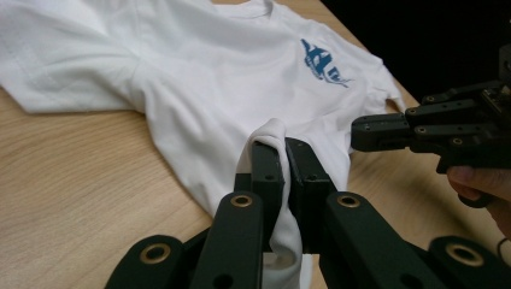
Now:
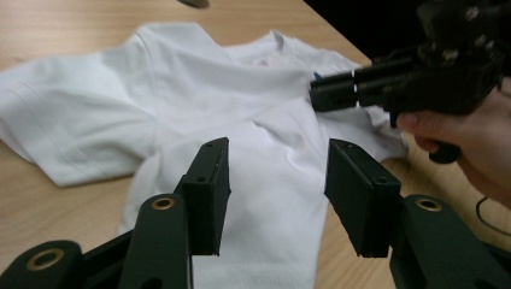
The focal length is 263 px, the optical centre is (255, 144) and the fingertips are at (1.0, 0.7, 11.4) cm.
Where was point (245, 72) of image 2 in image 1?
[234, 28]
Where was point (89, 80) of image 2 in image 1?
[63, 7]
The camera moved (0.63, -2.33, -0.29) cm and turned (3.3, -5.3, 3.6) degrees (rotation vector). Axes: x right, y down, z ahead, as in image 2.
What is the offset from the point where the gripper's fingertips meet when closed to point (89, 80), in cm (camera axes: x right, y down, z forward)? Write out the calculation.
In image 1: (63, 7)
Lens distortion: small
Without the rotation = (63, 7) rotated by (-3.3, 5.3, -3.6) degrees = (95, 44)
Parallax in y = 44 - 80 = -36 px
Pixels from centre = 44 - 144 = -100 px
Depth = (focal length · move down - pixels from centre · move ahead) / parallax = (263 · (-2.33) - (-100) · (-0.29)) / (-36) = (-612.79 - 29) / (-36) = -641.79 / (-36) = 17.8 cm
Right of the camera ≈ -11.4 cm
Down from the camera ≈ -4.4 cm
From the fingertips = (right, down, depth) - fingertips = (-11.4, -4.4, 17.8) - (1.0, 0.7, 11.4) = (-12.4, -5.1, 6.4) cm
Is that point where the fingertips would close? no
